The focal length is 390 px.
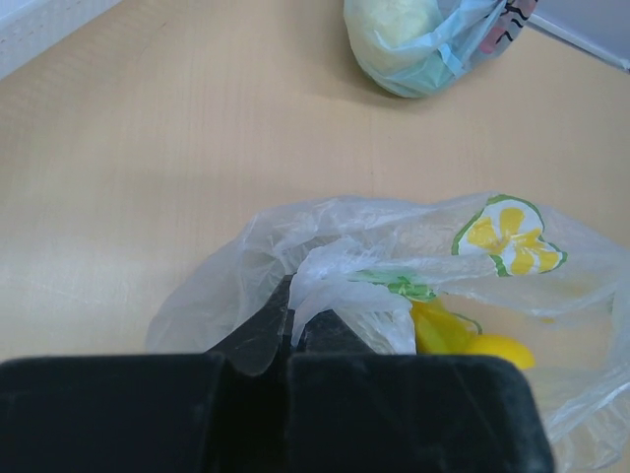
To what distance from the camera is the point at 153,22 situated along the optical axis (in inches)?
13.34

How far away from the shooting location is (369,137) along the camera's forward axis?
41.2cm

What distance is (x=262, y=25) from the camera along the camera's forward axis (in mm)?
387

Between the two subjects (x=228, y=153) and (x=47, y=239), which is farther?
(x=228, y=153)

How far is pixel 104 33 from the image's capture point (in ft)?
1.05

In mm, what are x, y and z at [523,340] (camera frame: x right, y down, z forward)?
(236, 113, 438)

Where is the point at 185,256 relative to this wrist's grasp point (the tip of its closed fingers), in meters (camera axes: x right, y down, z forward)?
(-0.100, -0.005, 0.157)

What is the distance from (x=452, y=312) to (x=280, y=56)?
31.6 cm

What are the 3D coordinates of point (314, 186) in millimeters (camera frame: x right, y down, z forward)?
(-3, -53, 371)

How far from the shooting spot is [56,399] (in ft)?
0.10

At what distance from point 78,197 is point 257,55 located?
0.21m

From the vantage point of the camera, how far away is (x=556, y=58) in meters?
0.61

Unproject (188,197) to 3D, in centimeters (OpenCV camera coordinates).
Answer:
(-10.7, -3.7, 31.8)

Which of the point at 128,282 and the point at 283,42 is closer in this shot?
the point at 128,282

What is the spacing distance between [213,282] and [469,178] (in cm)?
32.9

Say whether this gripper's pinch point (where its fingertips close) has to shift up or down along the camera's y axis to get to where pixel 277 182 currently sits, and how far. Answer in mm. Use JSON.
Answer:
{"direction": "up", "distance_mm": 71}

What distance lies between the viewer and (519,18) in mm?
419

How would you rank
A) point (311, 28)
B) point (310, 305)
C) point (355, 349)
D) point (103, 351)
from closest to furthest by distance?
1. point (355, 349)
2. point (310, 305)
3. point (103, 351)
4. point (311, 28)

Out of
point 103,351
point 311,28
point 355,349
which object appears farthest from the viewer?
point 311,28

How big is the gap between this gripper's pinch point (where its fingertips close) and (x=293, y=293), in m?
0.03

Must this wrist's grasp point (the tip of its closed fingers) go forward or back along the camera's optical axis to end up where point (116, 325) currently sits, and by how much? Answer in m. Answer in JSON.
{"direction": "forward", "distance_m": 0.127}

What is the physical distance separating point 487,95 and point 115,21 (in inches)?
17.47

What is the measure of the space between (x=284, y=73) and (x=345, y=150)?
9.7cm

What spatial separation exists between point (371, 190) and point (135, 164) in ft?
0.72

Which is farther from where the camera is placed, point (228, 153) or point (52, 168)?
point (228, 153)

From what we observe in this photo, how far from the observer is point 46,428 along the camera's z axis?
0.03m

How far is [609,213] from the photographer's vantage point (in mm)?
574
